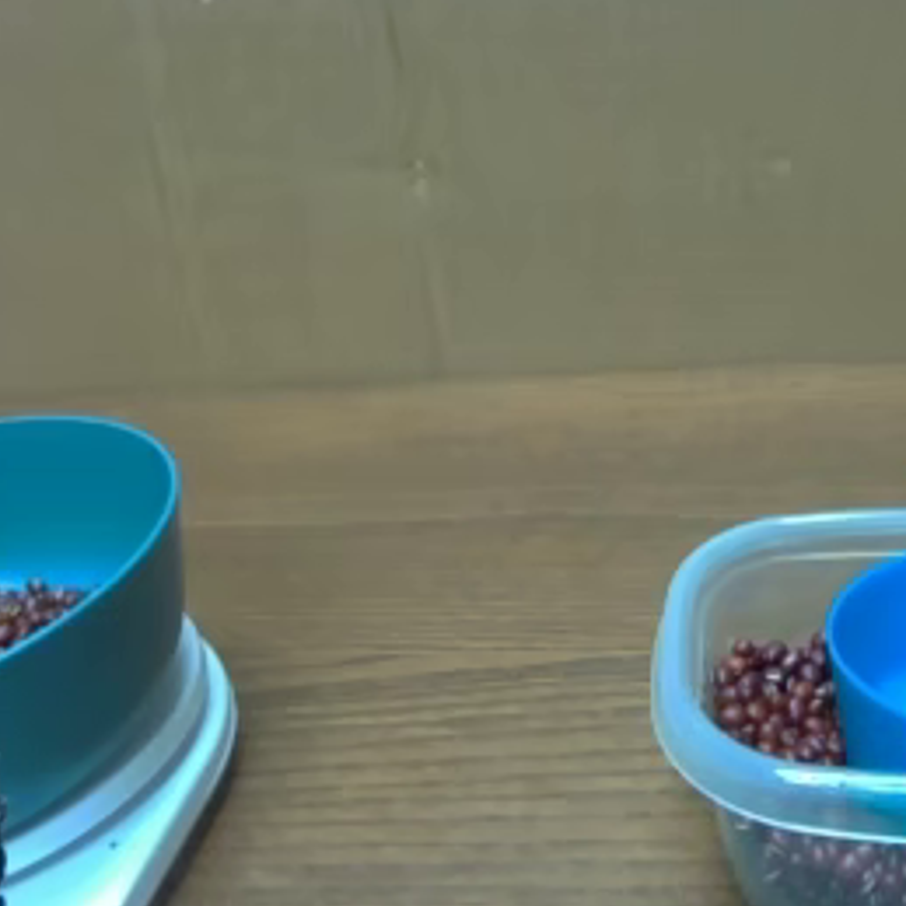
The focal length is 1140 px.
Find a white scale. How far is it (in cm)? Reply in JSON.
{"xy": [96, 851], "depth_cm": 31.5}
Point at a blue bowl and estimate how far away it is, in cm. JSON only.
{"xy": [26, 498], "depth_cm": 39.2}
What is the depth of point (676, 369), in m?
0.634
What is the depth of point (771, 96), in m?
0.568
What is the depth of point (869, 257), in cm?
59.5
